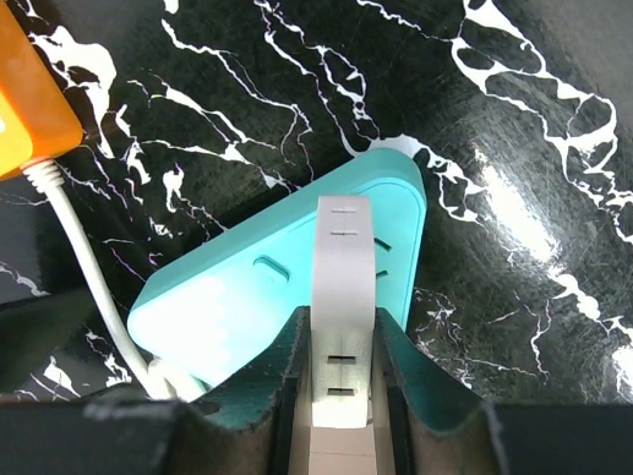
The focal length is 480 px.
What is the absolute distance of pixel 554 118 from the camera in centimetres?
18.4

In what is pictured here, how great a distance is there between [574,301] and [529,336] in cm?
2.7

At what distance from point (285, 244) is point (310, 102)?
6.5 cm

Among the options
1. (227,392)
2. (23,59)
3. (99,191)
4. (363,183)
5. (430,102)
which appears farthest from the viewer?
(99,191)

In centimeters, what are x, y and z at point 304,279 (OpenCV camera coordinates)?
(-0.4, 1.6, 18.4)

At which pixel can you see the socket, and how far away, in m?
[245, 306], 0.193 m

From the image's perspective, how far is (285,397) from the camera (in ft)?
0.267

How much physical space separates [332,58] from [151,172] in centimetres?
10.0

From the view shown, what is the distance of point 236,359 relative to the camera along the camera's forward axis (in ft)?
0.682

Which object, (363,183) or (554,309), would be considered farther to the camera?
(554,309)

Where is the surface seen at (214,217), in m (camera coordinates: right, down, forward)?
(-0.048, -0.009, 0.233)

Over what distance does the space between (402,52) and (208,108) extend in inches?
3.36

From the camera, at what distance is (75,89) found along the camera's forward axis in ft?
0.730

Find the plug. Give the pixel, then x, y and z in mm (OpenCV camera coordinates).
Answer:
(347, 251), at (9, 4, 133)

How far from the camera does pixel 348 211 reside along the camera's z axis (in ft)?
0.481

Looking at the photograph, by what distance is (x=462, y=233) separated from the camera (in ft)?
0.687

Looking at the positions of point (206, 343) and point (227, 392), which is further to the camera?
point (206, 343)

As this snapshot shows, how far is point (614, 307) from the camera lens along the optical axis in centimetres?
20.8

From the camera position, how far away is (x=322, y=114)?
0.203 metres
